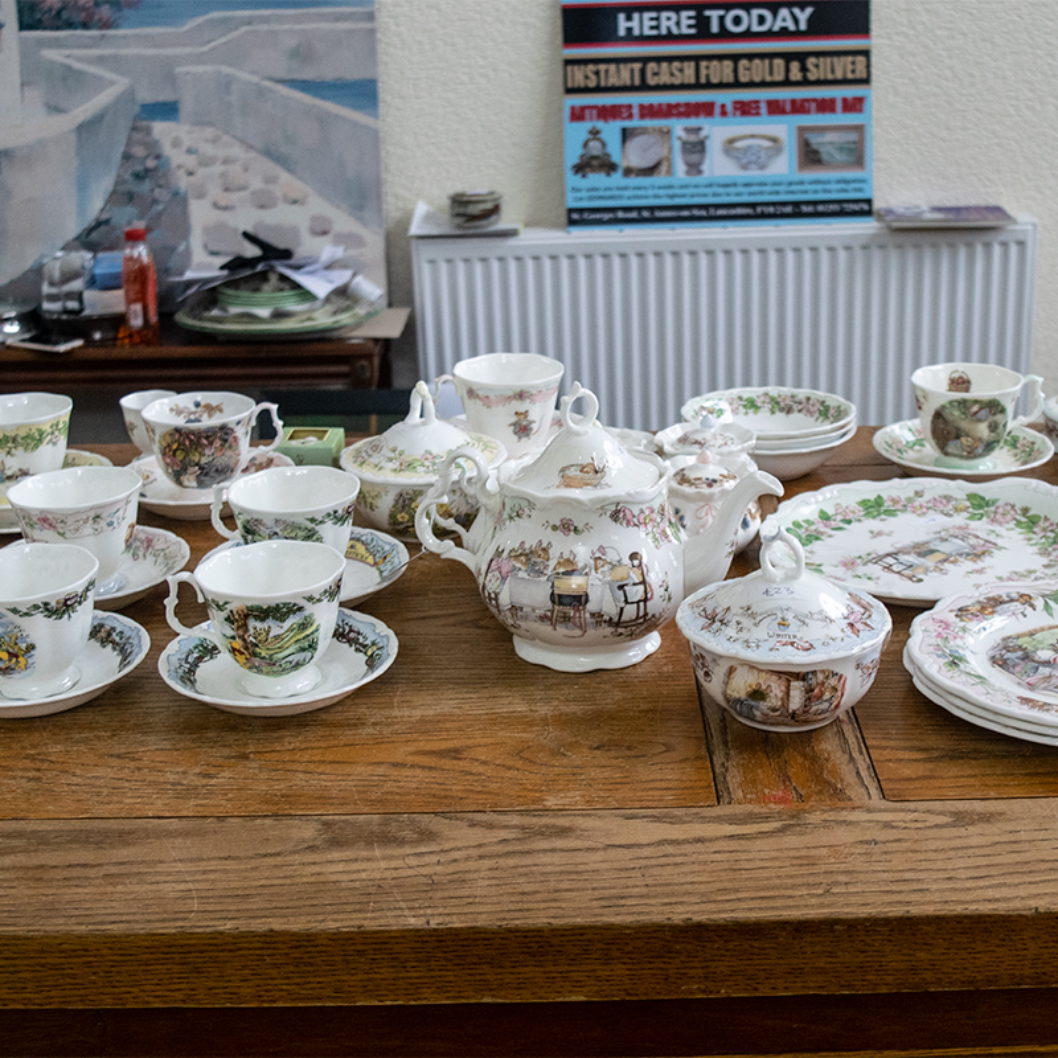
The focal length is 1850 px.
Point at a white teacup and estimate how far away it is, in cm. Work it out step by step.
Location: (269, 610)
Opposite edges: (203, 560), (322, 653)
Size in pixels = sqrt((322 - 203)**2 + (653 - 560)**2) = 151 px
True size ~ 8.8 cm
Distance from the camera = focal length * true size / size in pixels = 1850 * 8.8 / 151 = 107.8 cm
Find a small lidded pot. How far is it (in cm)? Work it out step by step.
Location: (783, 640)
Opposite edges: (679, 618), (877, 660)
Size in pixels = sqrt((877 - 679)**2 + (660 - 618)**2) = 202 px
True size ~ 11.4 cm
Distance from the camera = focal length * true size / size in pixels = 1850 * 11.4 / 202 = 104.4 cm
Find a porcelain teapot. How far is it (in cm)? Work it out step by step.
Location: (582, 544)
Opposite edges: (417, 520), (732, 557)
Size in pixels = sqrt((732 - 417)**2 + (557 - 520)**2) = 317 px
True size ~ 19.0 cm
Distance from the camera = focal length * true size / size in pixels = 1850 * 19.0 / 317 = 110.9 cm
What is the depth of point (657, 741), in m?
1.06
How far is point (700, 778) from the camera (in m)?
1.02
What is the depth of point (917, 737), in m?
1.06
